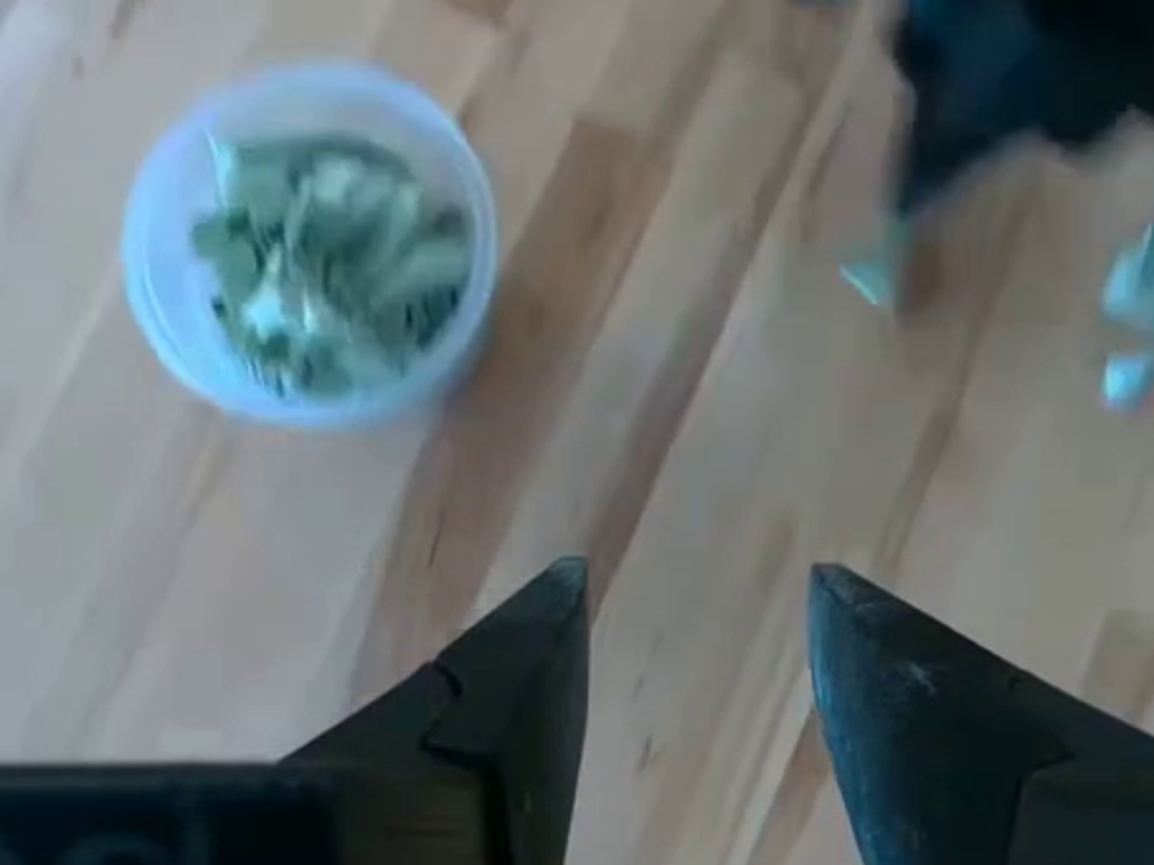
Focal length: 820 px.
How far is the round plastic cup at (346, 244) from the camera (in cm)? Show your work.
Physical size: about 10.8 cm
Edges: (123, 244), (495, 244)
Size in pixels = 495 - 123 = 372 px
Depth = focal length * physical size / size in pixels = 820 * 10.8 / 372 = 23.8 cm
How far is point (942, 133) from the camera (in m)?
0.28
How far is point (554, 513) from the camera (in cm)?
31.5
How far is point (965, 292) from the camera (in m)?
0.33
